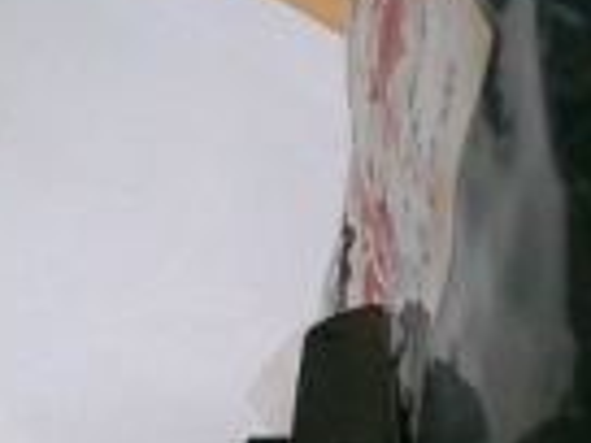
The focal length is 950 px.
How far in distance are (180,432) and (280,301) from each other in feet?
0.259

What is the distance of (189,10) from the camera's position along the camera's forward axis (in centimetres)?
59.6

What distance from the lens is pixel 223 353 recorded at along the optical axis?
40.1 cm

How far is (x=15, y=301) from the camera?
1.393 ft

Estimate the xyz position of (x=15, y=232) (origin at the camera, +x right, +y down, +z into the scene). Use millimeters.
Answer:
(-130, 6, 456)

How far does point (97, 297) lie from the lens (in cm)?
42.5

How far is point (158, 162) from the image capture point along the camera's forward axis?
19.40 inches

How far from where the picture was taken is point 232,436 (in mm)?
370

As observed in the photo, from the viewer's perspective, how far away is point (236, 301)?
0.423 m

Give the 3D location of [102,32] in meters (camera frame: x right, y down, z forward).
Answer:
(-0.111, -0.109, 0.580)

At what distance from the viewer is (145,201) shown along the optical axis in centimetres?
47.1

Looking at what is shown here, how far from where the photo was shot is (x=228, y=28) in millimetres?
583

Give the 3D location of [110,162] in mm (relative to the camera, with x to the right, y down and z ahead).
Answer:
(-92, -28, 493)
